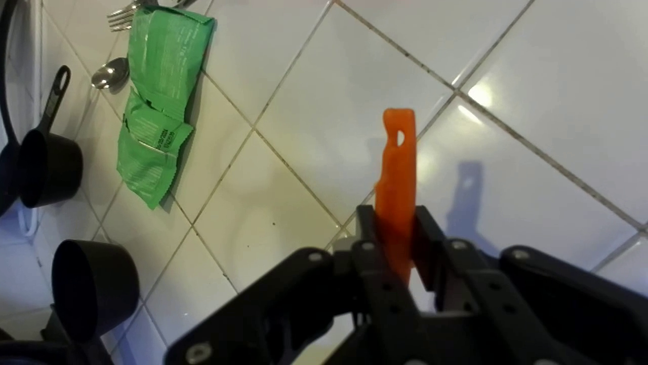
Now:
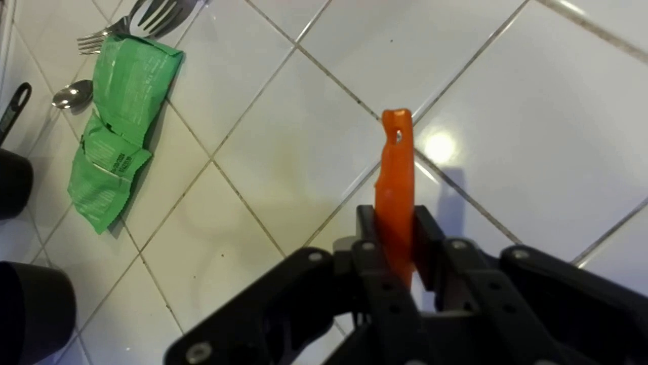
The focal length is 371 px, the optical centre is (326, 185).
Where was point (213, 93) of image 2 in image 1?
[249, 59]
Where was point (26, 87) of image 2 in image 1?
[65, 70]
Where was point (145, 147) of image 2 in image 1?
[186, 121]
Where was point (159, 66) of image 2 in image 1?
[191, 36]
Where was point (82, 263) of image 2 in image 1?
[138, 238]
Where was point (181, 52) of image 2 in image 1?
[212, 20]
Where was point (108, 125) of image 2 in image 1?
[148, 102]
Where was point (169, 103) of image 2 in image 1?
[205, 74]
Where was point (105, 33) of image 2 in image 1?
[134, 7]
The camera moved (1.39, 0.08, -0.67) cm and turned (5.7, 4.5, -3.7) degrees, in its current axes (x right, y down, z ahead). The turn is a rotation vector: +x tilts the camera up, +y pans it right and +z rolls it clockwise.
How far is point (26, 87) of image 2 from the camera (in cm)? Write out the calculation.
Match in image 1: (65, 70)
Lens distortion: small
Without the rotation = (65, 70) rotated by (-5.7, -4.5, 3.7) degrees = (35, 86)
Parallax in x = 35 - 26 = 9 px, too small to triangulate
Estimated depth ≈ 39.4 cm
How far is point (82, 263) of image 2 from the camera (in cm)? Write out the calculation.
Match in image 1: (138, 238)
Lens distortion: small
Without the rotation = (138, 238) rotated by (-5.7, -4.5, 3.7) degrees = (91, 266)
Parallax in x = 91 - 82 = 9 px, too small to triangulate
Estimated depth ≈ 37.1 cm
